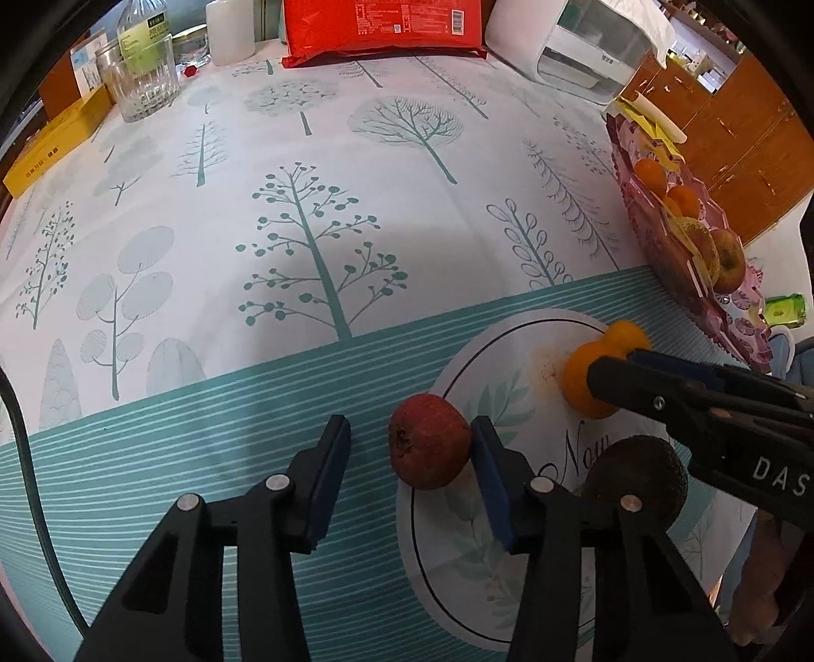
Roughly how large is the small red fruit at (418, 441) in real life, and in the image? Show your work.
True size ≈ 3.0 cm
Edges: (388, 441), (470, 441)
Size in the image = 470 - 388 = 82 px
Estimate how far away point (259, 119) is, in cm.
18.4
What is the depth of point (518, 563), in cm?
11.9
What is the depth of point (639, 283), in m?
0.200
